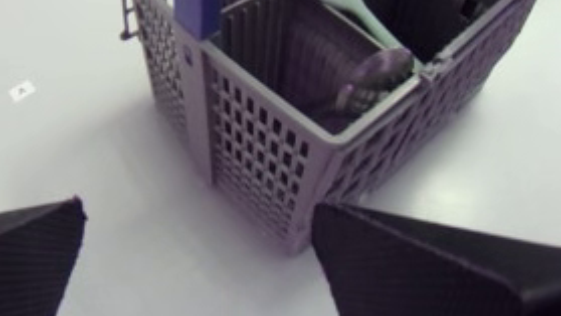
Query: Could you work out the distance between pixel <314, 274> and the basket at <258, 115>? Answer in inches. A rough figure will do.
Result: About 4 inches
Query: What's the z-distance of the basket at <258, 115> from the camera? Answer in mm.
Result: About 172 millimeters
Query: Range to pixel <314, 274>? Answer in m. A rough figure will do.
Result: About 0.24 meters
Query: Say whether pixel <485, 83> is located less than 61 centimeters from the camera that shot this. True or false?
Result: True
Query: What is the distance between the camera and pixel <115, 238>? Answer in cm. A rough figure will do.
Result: About 24 centimeters
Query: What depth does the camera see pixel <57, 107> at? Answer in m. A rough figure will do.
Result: About 0.29 meters
